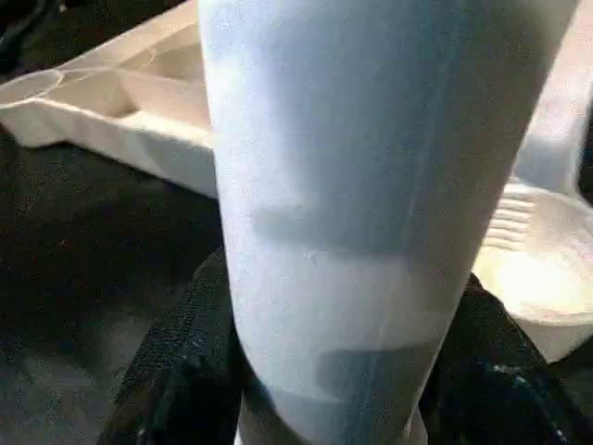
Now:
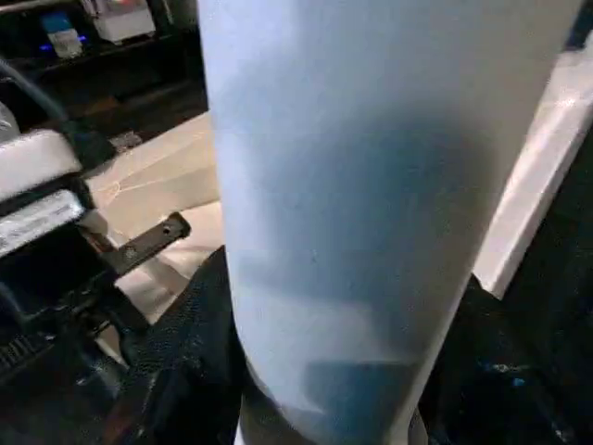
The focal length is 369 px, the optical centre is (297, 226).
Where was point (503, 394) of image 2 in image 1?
on the gripper
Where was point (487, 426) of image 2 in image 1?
on the gripper
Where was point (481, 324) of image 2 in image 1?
on the gripper
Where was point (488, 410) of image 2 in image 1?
on the gripper
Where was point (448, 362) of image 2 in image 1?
on the gripper
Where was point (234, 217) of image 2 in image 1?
moved
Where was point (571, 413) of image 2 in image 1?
on the gripper
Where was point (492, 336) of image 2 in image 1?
on the gripper
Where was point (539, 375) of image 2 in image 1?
on the gripper
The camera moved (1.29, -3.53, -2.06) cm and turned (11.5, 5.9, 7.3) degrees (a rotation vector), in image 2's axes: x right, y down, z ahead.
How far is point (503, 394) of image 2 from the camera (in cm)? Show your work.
Match in image 1: it moves with the camera, so can't triangulate
Depth: about 6.0 cm
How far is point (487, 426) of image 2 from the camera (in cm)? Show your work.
Match in image 1: it moves with the camera, so can't triangulate
Depth: about 6.3 cm
